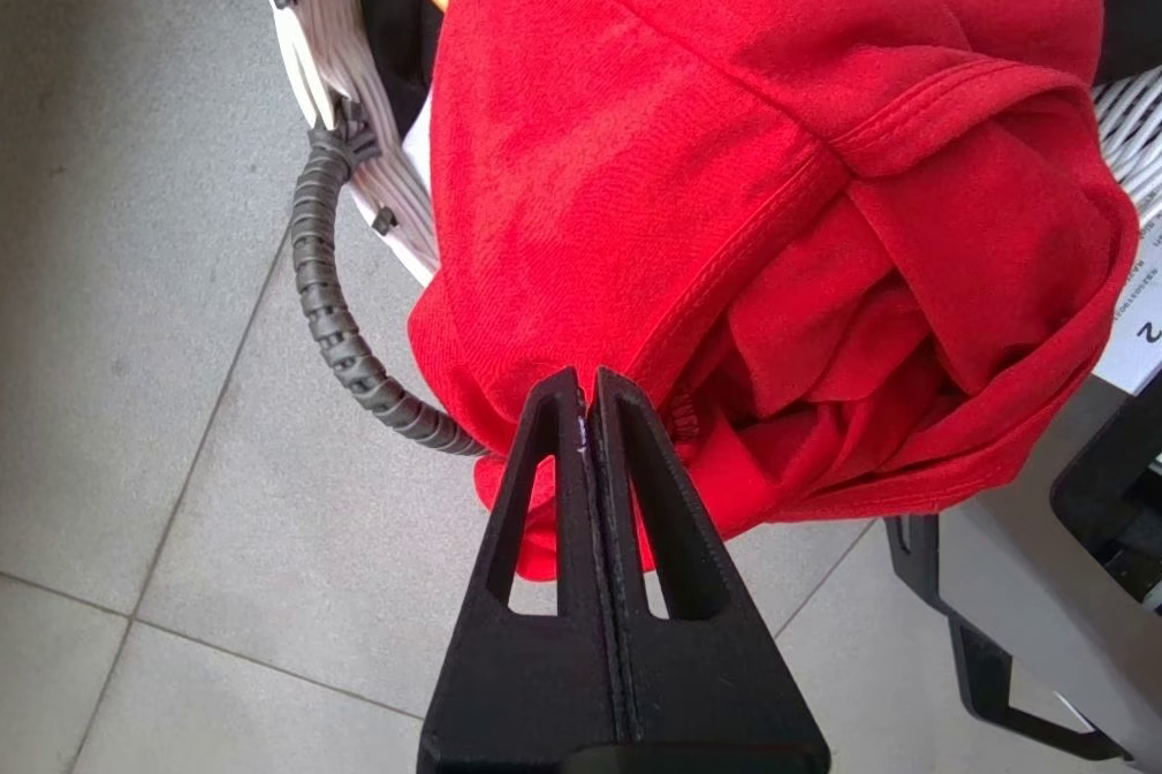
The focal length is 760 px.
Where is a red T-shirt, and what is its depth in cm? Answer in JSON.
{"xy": [700, 218], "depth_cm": 17.5}
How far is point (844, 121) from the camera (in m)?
0.16
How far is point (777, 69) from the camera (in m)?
0.17
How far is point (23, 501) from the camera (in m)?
0.65
